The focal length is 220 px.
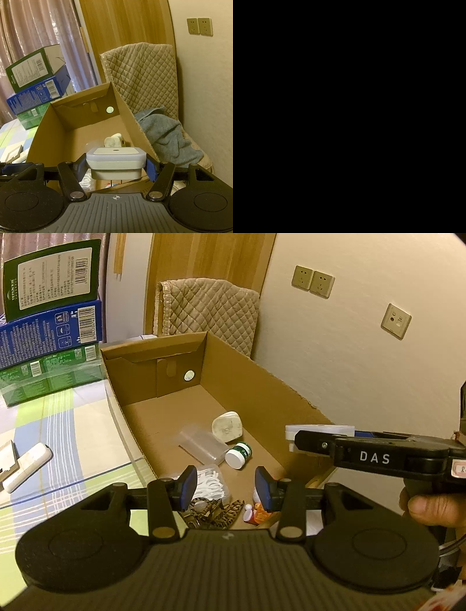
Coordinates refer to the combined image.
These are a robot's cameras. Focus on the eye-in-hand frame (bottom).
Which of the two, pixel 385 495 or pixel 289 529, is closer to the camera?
pixel 289 529

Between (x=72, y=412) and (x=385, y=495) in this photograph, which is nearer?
(x=72, y=412)

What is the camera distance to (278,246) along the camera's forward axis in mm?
666

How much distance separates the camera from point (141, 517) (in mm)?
244

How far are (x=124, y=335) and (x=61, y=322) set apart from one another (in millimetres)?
605

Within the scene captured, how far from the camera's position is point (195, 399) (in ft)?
1.458

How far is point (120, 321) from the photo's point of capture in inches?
33.33

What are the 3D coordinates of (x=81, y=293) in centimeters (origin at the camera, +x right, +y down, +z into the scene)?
(-27.4, -23.1, 28.4)

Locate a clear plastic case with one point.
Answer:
(204, 443)

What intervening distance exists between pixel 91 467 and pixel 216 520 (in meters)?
0.202

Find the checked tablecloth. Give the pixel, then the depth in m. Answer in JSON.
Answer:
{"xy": [59, 436], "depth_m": 0.297}

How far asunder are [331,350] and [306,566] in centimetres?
78.3

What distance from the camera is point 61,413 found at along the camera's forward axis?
335 millimetres

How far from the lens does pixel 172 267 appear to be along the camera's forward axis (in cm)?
53.6

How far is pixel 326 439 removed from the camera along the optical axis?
166 millimetres

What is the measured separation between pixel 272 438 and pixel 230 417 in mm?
77

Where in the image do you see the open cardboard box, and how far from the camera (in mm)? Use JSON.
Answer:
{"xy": [262, 384], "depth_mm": 334}

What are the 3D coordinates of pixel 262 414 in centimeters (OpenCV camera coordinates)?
(5.6, -0.5, 35.4)

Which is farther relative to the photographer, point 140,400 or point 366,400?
point 366,400

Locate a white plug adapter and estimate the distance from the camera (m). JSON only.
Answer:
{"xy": [228, 427], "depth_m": 0.353}

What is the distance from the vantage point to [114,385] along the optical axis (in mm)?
345

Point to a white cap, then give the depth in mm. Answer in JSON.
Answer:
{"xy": [239, 456], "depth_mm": 318}

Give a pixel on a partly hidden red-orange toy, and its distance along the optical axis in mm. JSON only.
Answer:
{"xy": [257, 515], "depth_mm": 266}
